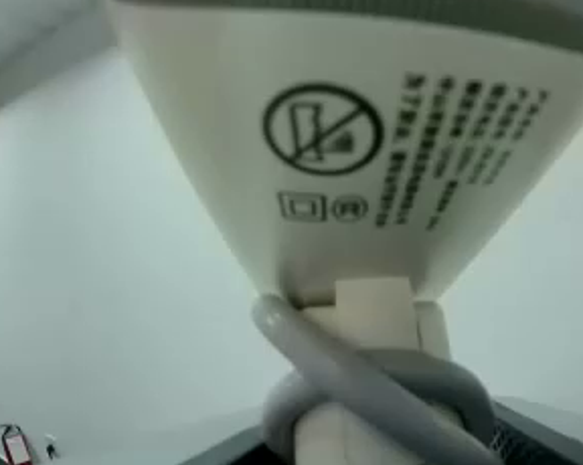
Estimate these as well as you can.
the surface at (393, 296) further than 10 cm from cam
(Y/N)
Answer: N
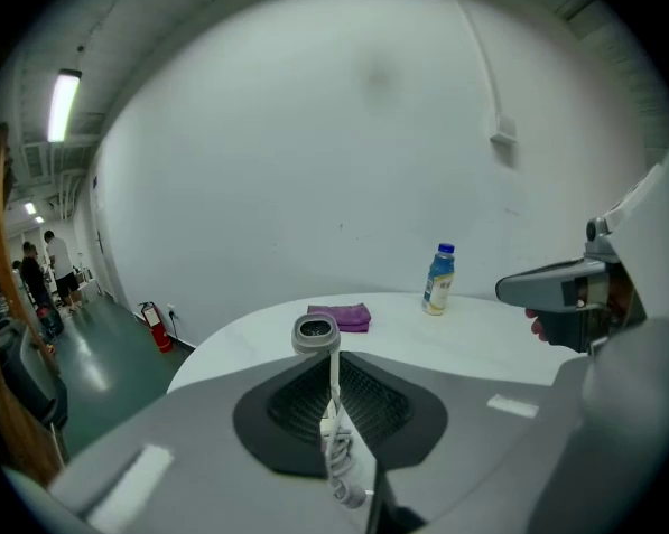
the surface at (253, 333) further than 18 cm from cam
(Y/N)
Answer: Y
